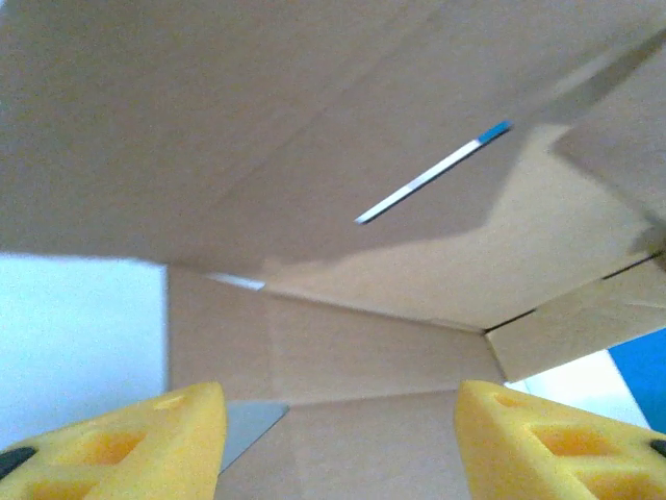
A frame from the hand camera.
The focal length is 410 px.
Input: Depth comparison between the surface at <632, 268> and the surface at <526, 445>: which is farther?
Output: surface at <632, 268>
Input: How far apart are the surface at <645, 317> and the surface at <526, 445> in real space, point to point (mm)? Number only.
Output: 303
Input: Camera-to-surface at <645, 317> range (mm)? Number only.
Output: 293
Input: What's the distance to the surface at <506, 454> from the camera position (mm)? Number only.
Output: 68
